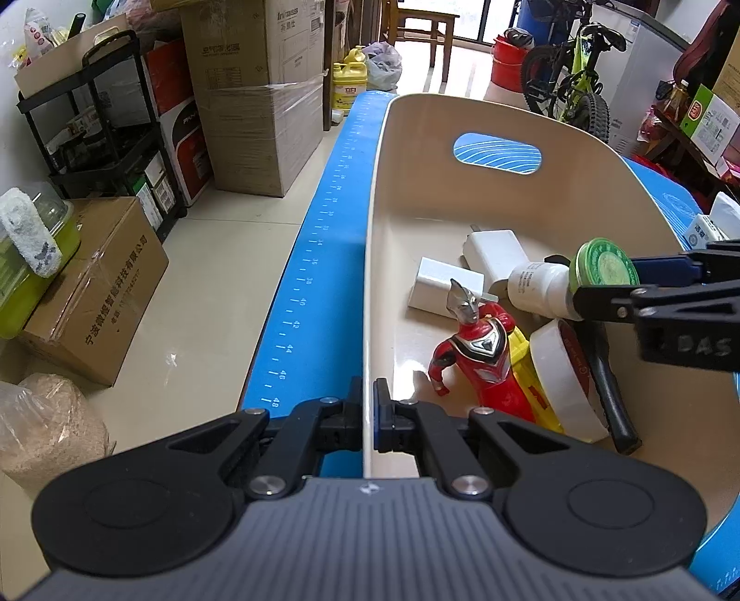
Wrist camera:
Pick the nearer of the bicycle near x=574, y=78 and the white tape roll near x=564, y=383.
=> the white tape roll
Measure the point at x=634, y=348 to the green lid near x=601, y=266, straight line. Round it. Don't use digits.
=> eight centimetres
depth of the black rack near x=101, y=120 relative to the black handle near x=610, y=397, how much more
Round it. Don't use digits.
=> thirty-two centimetres
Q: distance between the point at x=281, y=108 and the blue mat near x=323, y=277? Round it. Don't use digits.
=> seventy-four centimetres
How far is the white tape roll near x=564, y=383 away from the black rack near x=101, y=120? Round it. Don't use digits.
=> eighty-eight centimetres
